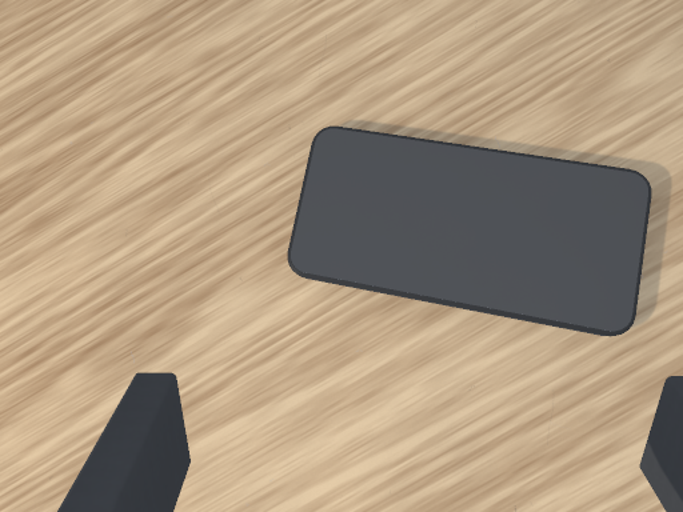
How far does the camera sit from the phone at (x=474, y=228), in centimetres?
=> 24.5 centimetres
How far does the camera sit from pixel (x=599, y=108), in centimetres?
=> 25.5 centimetres
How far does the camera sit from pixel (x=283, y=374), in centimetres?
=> 25.4 centimetres
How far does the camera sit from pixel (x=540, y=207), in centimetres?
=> 24.3 centimetres
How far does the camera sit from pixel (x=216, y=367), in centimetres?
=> 25.8 centimetres
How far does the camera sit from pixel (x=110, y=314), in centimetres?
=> 27.0 centimetres
